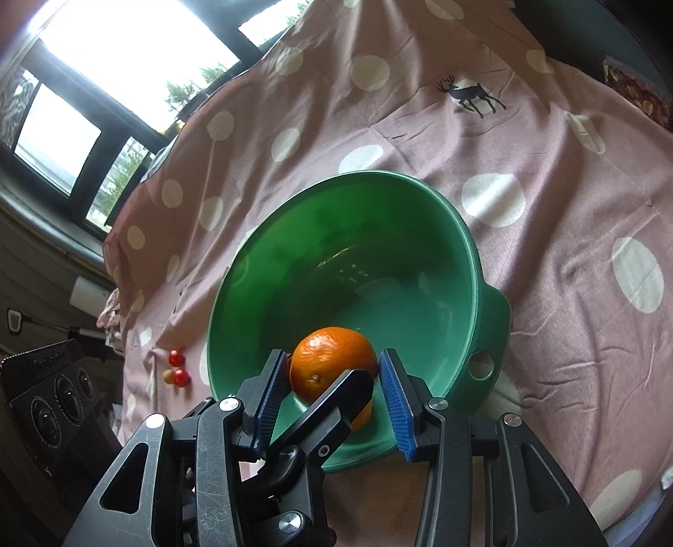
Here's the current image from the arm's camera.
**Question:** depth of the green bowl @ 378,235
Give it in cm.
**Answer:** ~22.4 cm

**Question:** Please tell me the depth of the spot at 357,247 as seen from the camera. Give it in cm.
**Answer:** ~23.9 cm

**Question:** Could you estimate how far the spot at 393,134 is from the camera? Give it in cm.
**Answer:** ~30.3 cm

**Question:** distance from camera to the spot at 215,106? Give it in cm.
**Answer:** ~41.4 cm

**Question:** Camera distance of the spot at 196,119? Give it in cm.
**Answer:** ~42.4 cm

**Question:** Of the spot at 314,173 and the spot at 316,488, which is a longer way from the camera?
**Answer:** the spot at 314,173

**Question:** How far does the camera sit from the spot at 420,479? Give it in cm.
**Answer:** ~13.2 cm

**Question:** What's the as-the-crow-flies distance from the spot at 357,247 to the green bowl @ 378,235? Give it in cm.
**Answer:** ~2.4 cm

